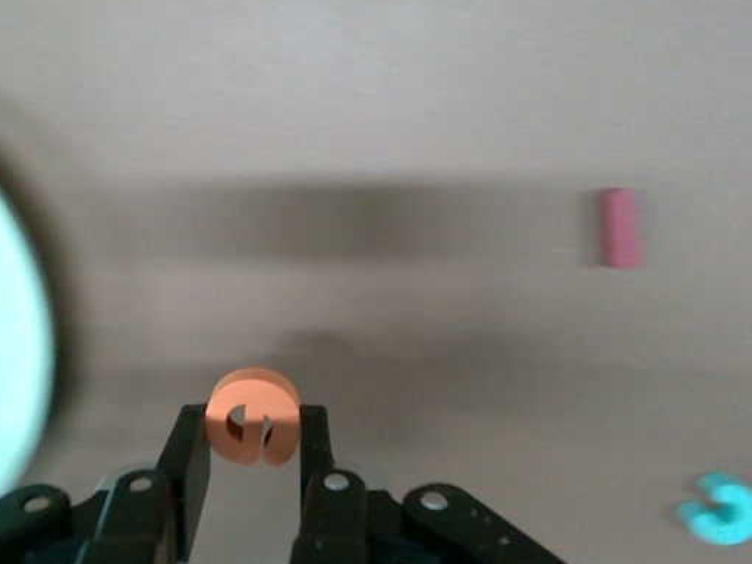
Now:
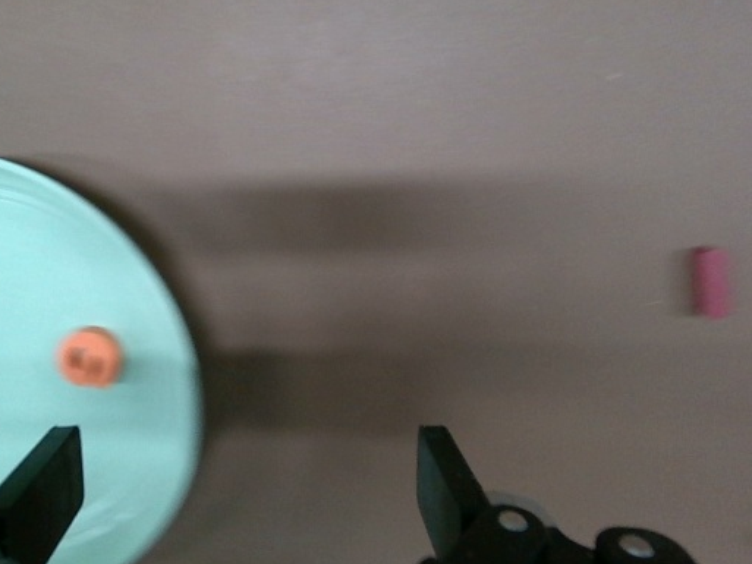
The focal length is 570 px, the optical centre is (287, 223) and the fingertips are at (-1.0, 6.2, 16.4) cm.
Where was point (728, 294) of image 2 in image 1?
[638, 242]
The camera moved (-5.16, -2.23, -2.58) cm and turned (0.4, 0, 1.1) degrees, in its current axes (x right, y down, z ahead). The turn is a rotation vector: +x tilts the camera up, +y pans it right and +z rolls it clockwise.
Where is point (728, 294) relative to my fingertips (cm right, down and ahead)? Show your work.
Match in image 1: (638, 242)
Lens distortion: small
Corrected for the turn = (638, 242) rotated by (-0.4, 0, -1.1) degrees = (638, 239)
Disparity in x = 638 − 728 = -90 px
Pixels from centre = 638 − 287 = 351 px
Depth = (focal length × move right − pixels from centre × move ahead) ÷ disparity = (570 × (-5.16) − 351 × (-2.58)) ÷ (-90) = (-2941.2 − (-905.58)) ÷ (-90) = -2035.62 ÷ (-90) = 22.6 cm
Right of the camera ≈ 17.7 cm
Down from the camera ≈ 2.8 cm
Offset = (right, down, depth) − fingertips = (17.7, 2.8, 22.6) − (-1.0, 6.2, 16.4) = (18.7, -3.4, 6.2) cm
Would closing now pinch that exact spot? no
